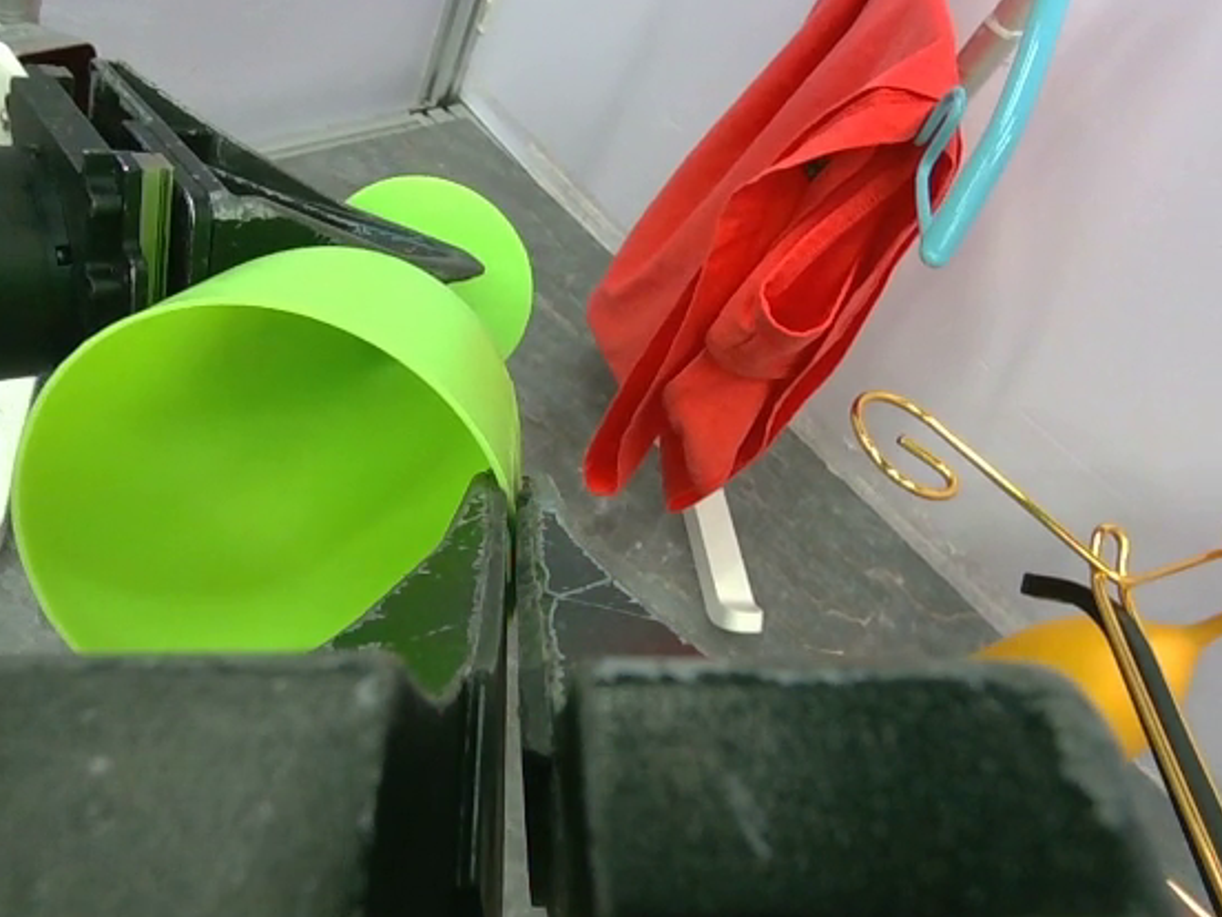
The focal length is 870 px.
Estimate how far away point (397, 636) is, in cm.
8.0
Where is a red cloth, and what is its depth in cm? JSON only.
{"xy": [738, 293], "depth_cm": 41.4}
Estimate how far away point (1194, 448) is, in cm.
56.6
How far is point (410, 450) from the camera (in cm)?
19.2
